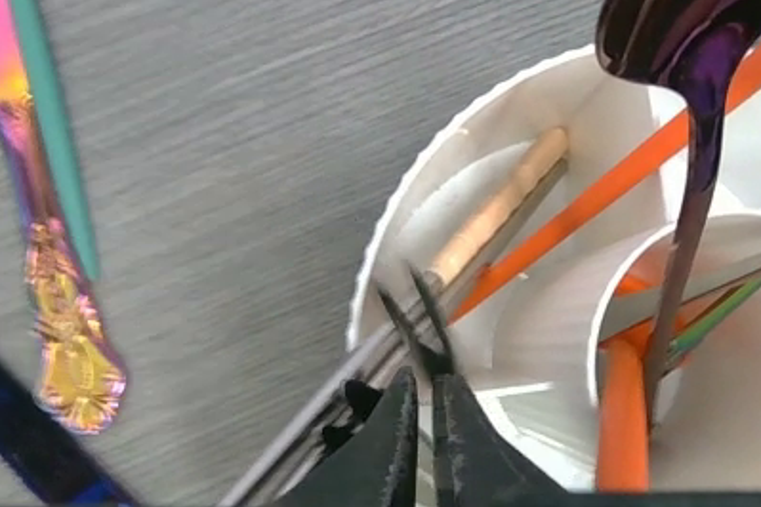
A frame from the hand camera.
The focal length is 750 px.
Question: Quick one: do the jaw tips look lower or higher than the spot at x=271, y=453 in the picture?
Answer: The jaw tips are higher in the picture.

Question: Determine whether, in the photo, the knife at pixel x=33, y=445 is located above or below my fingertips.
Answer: The knife at pixel x=33, y=445 appears below the fingertips in the photo.

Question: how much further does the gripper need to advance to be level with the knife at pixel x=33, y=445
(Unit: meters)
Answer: 0.033 m in the pointing direction.

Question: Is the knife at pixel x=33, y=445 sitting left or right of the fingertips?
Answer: Left!

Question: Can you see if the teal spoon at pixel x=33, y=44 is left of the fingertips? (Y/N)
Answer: Y

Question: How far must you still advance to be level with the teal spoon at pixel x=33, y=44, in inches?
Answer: 5.3 in ahead.

